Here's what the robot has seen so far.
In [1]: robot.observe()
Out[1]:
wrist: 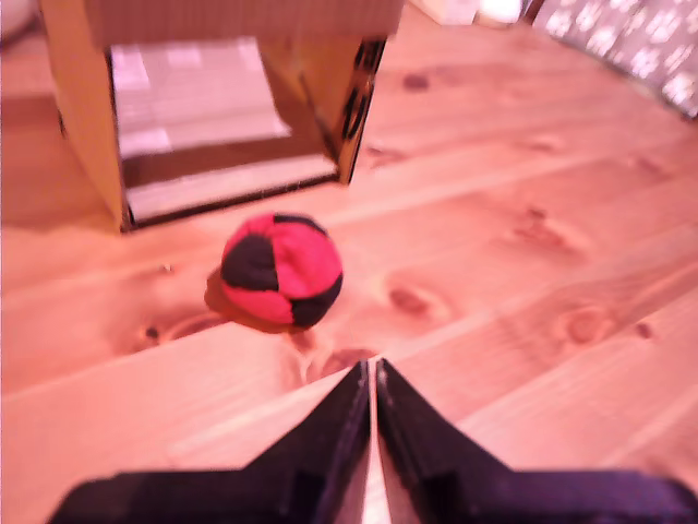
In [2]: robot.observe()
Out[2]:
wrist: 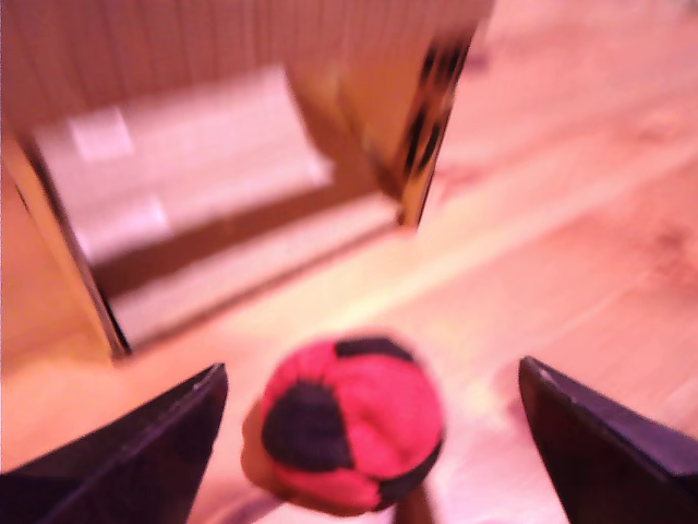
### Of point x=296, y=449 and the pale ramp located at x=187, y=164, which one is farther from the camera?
the pale ramp located at x=187, y=164

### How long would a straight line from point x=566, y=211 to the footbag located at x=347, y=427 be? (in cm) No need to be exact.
19 cm

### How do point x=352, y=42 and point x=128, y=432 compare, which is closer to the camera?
point x=128, y=432

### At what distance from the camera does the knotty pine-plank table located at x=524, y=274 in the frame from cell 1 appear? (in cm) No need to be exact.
32 cm

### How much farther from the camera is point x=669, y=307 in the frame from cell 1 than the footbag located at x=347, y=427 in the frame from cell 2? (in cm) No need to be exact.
18 cm

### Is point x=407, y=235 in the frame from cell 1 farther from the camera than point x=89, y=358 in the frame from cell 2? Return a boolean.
true

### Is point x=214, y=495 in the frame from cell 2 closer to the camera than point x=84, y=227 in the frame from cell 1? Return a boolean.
true

